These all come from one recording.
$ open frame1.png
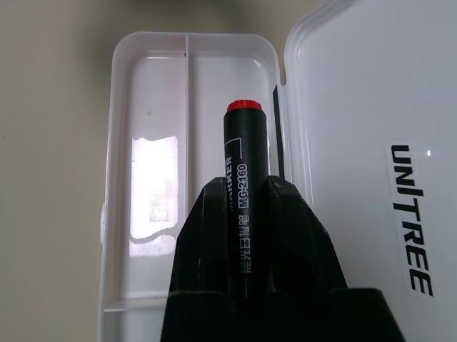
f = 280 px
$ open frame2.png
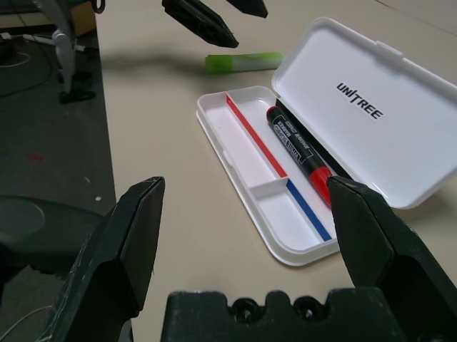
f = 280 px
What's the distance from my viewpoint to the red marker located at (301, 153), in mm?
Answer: 241 millimeters.
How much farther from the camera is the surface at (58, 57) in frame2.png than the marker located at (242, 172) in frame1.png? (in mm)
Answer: 1545 millimeters.
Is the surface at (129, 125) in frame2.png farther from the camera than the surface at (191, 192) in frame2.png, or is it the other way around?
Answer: The surface at (129, 125) in frame2.png.
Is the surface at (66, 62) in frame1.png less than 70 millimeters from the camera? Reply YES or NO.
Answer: NO.
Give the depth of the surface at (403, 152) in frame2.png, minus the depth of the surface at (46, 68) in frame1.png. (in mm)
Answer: 47 millimeters.
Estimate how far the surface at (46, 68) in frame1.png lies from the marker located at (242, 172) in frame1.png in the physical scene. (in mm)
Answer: 130 millimeters.
